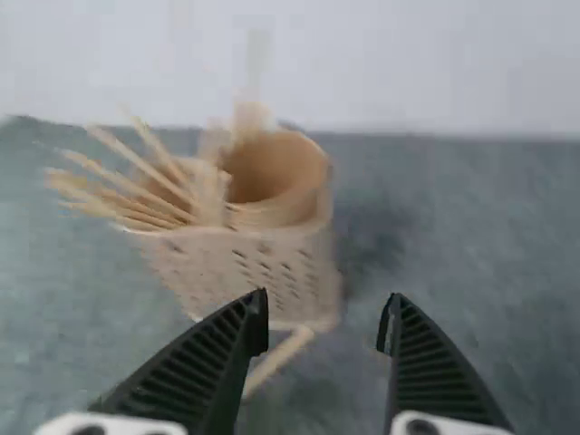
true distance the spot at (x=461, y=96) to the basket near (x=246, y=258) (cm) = 34.7
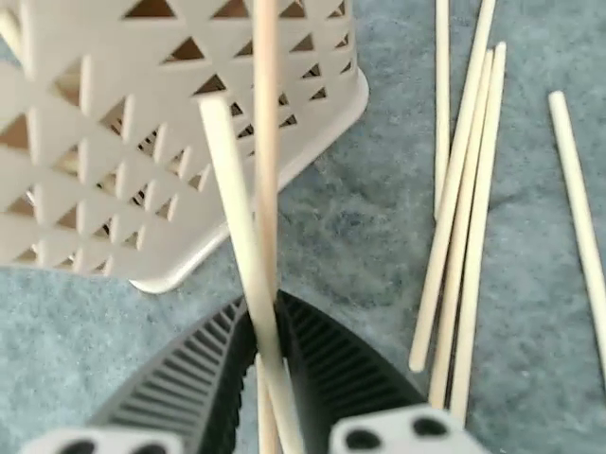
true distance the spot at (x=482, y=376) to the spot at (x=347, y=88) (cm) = 12.9
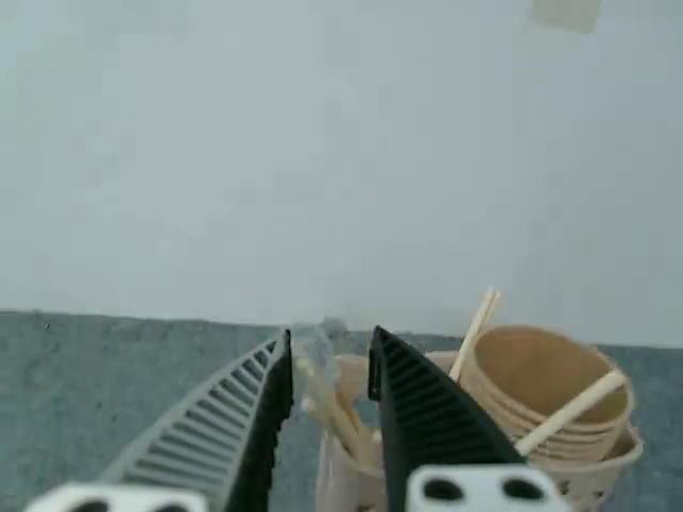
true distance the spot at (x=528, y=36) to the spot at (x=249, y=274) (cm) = 34.3
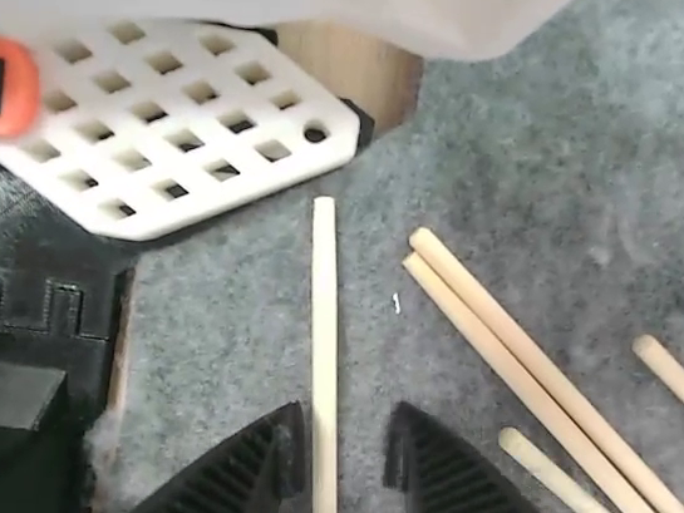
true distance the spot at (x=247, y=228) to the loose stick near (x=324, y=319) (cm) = 2.8
